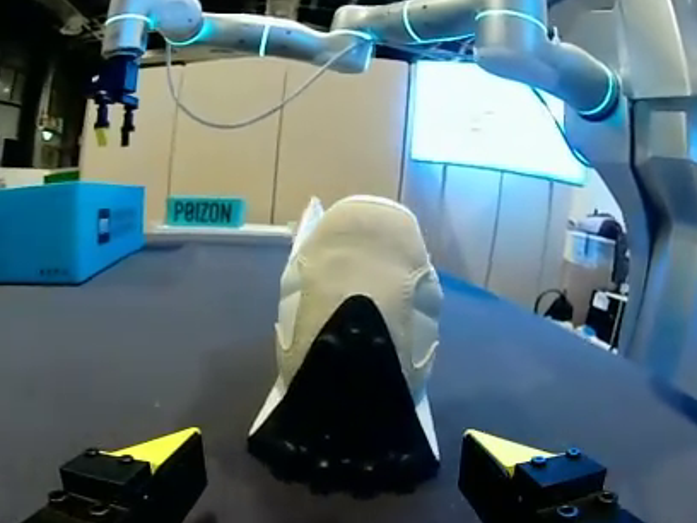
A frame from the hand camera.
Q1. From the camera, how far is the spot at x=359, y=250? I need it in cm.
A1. About 13 cm.

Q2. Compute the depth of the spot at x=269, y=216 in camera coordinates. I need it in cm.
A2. About 237 cm.

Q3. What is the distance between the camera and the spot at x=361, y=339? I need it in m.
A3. About 0.13 m.

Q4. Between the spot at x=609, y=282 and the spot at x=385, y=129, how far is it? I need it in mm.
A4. About 2011 mm.

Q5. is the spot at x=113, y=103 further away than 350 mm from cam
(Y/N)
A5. Y.

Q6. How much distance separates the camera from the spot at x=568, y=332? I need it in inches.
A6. About 16 in.

